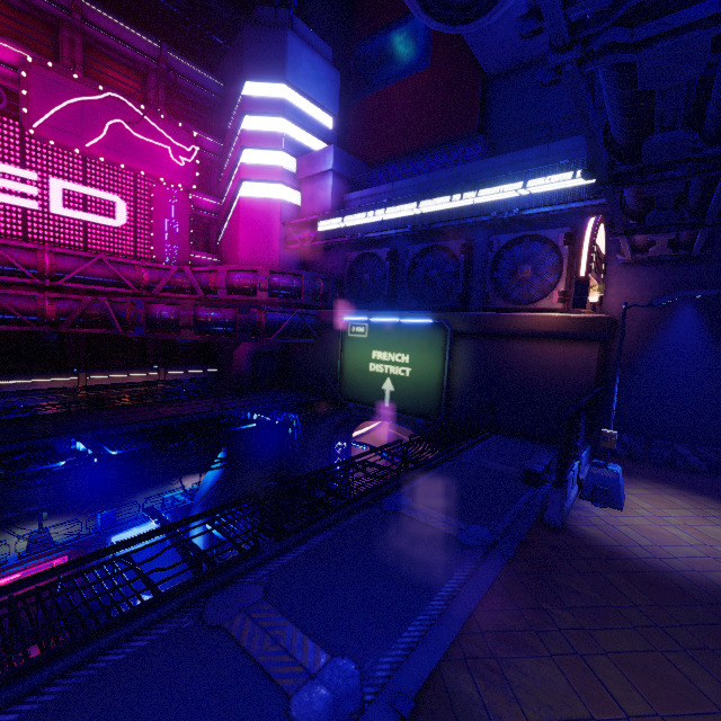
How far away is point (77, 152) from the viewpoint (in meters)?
22.0

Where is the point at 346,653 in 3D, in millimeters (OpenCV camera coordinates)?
(-208, 4337, 5328)

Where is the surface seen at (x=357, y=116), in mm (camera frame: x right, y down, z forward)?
(-268, -23215, 34312)

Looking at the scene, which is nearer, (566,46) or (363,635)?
(566,46)

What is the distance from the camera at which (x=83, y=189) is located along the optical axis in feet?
74.2

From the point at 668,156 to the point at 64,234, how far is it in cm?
2873

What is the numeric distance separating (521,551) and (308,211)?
90.3 ft

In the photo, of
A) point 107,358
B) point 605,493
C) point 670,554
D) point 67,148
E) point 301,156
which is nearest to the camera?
point 670,554

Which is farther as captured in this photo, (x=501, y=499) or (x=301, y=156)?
(x=301, y=156)

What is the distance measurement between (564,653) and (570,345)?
43.5 feet

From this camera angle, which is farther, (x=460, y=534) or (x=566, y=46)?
(x=460, y=534)

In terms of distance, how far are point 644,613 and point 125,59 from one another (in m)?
38.2

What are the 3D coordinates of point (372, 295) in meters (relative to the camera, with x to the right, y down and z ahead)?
(0.85, -4.66, 25.94)

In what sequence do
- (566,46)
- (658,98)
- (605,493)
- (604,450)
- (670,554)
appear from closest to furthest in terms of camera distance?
(566,46)
(658,98)
(670,554)
(605,493)
(604,450)

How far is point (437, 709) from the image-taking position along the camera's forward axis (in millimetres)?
4516

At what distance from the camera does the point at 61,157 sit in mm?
21625

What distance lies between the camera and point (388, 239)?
25469mm

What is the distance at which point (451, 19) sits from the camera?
17.5 meters

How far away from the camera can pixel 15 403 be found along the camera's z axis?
22.5 meters

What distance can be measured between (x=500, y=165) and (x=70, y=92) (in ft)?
85.1

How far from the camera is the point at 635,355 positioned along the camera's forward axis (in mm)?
16891

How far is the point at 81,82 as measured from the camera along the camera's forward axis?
72.1 ft

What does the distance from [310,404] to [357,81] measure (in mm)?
31769
